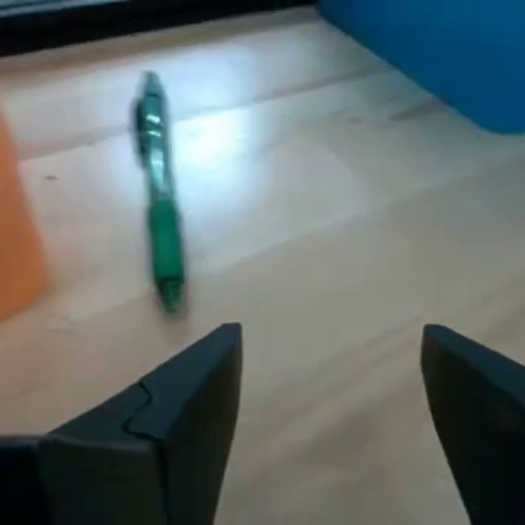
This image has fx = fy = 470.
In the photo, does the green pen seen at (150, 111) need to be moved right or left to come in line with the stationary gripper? Right.
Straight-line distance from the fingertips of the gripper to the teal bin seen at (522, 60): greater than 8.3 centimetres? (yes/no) Yes.
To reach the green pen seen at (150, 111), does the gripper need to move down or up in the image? Up.
